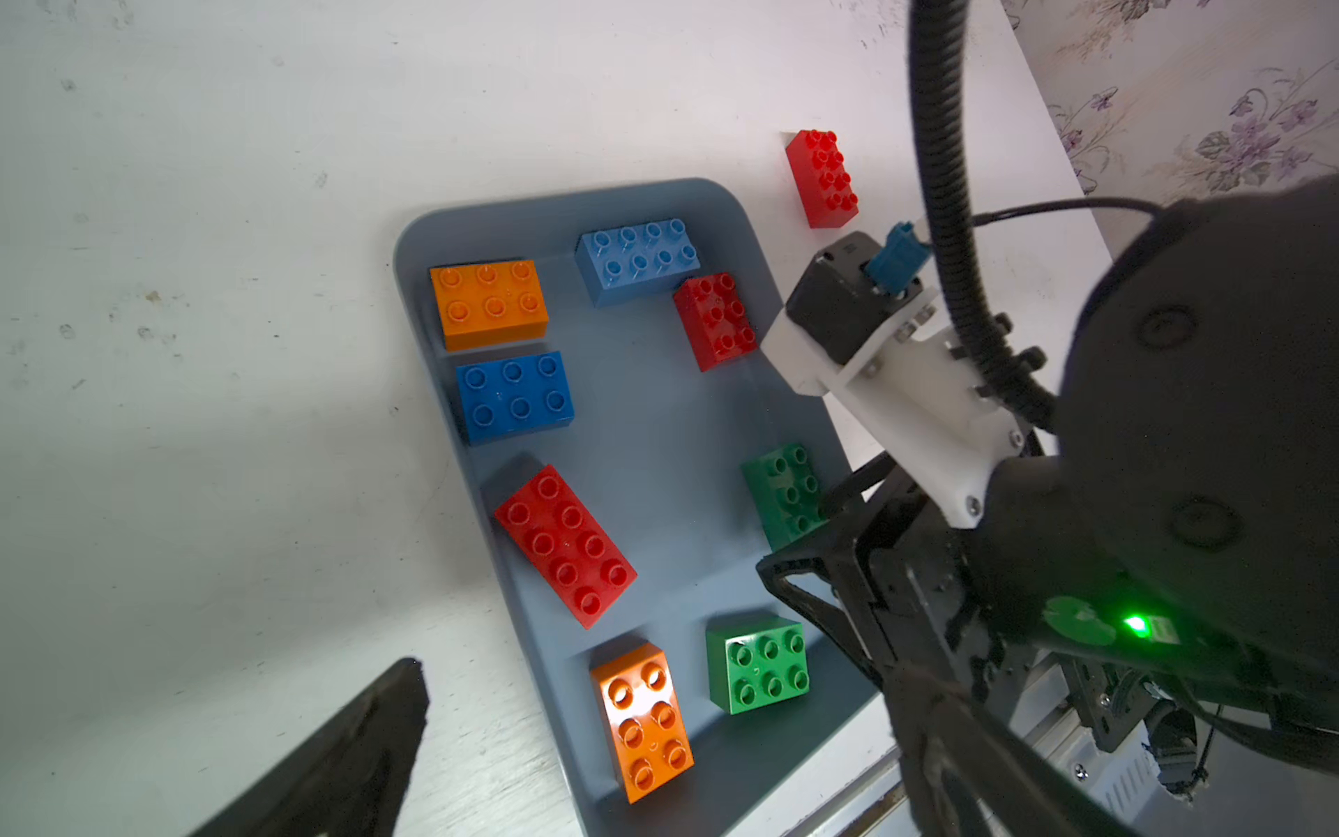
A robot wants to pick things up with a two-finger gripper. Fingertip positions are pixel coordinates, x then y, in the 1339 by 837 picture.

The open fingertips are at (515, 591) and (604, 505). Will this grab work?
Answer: Yes

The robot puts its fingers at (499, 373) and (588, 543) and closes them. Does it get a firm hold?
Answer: No

